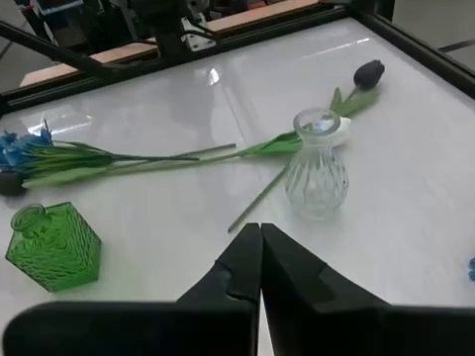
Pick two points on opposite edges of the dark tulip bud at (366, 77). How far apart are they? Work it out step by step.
Real span ≈ 4.7 cm
Edge pixels: (357, 87), (381, 62)
Span in pixels = √((381 − 357)² + (87 − 62)²) = 35 px
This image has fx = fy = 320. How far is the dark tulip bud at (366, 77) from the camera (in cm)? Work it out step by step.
Distance from the camera = focal length × real span ÷ span in pixels = 320 × 4.7 ÷ 35 = 43.0 cm
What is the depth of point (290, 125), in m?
0.44
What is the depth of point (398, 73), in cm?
47.6
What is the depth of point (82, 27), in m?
2.41
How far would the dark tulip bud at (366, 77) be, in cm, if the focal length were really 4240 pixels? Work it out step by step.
Distance from the camera = focal length × real span ÷ span in pixels = 4240 × 4.7 ÷ 35 = 569.4 cm
